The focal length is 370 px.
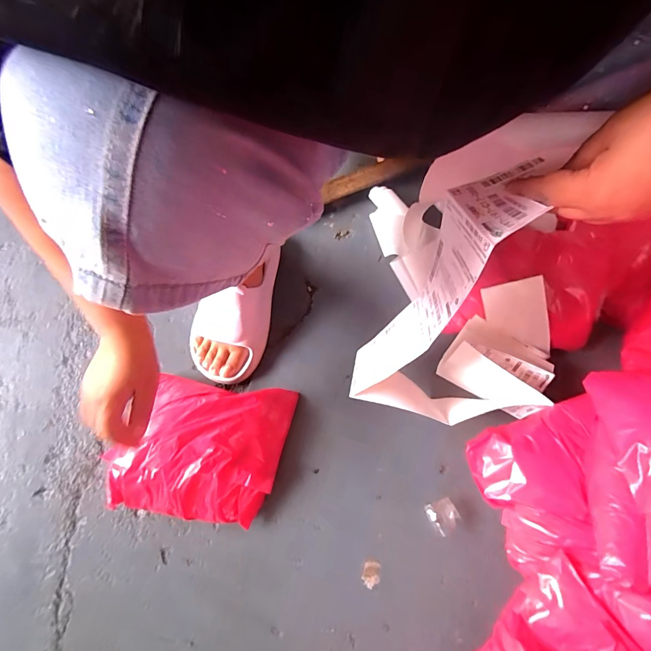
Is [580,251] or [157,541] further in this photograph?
[580,251]

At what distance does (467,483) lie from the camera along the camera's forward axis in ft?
1.624

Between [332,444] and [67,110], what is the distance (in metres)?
0.465

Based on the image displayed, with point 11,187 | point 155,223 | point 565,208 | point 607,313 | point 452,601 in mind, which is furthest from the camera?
point 607,313

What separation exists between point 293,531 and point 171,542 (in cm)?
15.9

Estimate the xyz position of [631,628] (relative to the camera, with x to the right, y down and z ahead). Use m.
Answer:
(0.280, 0.277, 0.337)

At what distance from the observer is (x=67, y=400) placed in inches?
21.16

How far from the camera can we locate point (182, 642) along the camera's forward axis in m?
0.442

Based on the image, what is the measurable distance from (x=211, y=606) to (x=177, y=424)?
232 millimetres

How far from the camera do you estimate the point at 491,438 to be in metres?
0.438

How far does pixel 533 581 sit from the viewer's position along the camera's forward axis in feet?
1.277

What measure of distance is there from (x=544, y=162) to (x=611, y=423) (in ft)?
0.807

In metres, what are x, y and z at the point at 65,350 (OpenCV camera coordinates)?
(-0.395, 0.039, 0.560)

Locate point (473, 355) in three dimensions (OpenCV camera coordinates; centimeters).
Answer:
(19.5, 4.0, 49.4)

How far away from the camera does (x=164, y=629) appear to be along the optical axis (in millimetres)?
445

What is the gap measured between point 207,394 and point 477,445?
0.342 metres

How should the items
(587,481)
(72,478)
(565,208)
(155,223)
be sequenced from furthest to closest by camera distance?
(72,478) → (587,481) → (565,208) → (155,223)

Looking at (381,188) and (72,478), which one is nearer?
(72,478)

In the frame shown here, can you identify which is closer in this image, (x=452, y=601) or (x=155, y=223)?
(x=155, y=223)

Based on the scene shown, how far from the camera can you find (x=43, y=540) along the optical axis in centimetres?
47.5

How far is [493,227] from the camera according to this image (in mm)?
287

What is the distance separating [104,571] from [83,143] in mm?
534

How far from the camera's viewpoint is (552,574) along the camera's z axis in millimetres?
382
